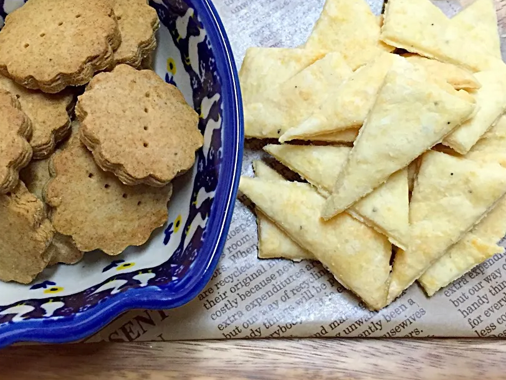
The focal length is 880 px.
Input: Does the baked cracker with browned edge @ (100,203) surpass 9.4 cm in width?
Output: no
Input: Could you tell me how far apart the triangular cracker @ (396,133) and the baked cracker with browned edge @ (100,203) really are?
Output: 10 cm
Input: What depth would a depth sensor at the camera report for the baked cracker with browned edge @ (100,203)?
Output: 29 cm
